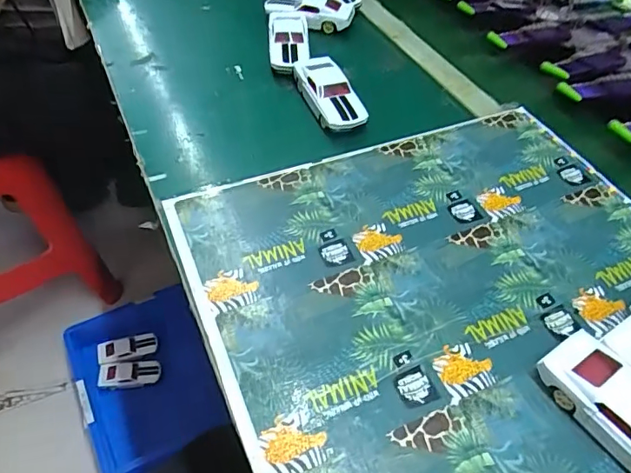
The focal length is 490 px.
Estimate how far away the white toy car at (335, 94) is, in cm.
58.8
